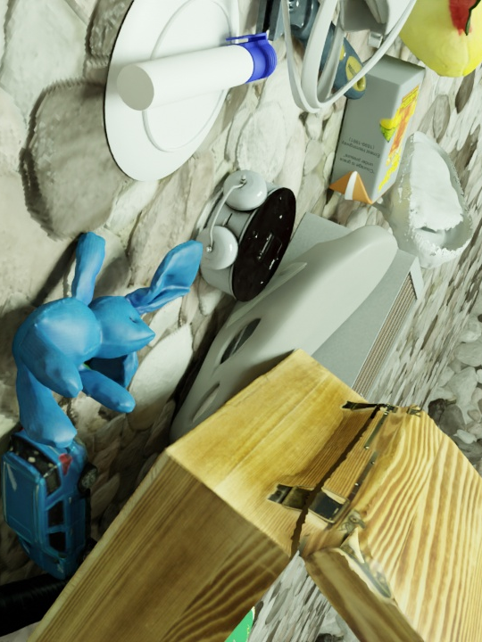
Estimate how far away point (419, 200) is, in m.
0.852
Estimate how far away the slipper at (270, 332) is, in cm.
71.7
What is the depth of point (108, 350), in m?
0.428
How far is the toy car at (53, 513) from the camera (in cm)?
50.7
